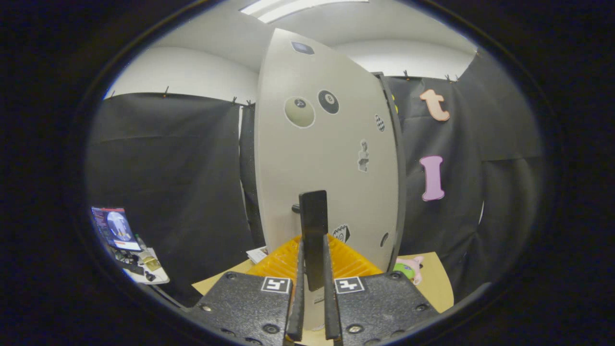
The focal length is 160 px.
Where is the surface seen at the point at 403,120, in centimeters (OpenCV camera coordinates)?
(56.8, -38.9, 78.1)

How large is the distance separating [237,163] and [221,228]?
594 millimetres

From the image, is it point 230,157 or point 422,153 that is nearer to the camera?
point 422,153

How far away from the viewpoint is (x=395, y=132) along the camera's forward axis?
0.35 m

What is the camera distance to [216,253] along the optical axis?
2.733 ft

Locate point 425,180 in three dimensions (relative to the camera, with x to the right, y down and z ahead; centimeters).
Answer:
(67.5, 4.1, 73.8)

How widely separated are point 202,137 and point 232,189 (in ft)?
1.66

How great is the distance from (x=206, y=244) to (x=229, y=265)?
0.30 meters

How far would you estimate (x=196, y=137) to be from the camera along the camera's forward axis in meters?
0.82

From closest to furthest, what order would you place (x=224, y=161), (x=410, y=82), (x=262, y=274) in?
(x=262, y=274) → (x=410, y=82) → (x=224, y=161)

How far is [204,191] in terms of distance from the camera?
86.5 centimetres

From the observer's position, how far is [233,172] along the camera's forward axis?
109.8 cm

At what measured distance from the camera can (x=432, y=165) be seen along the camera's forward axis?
2.332ft

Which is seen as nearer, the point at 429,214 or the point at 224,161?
the point at 429,214

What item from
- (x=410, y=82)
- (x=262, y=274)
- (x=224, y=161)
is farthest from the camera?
(x=224, y=161)

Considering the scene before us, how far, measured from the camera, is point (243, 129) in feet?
3.88

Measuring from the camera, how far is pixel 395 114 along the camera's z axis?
1.142ft

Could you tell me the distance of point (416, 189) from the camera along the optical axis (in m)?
0.77

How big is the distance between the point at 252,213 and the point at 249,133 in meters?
0.74

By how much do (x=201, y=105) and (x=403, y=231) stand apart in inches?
68.86

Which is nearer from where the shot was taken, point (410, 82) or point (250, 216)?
point (410, 82)

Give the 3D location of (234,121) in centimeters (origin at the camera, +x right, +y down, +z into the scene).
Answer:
(-65.4, -51.6, 112.1)

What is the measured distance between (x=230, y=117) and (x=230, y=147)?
0.31 m
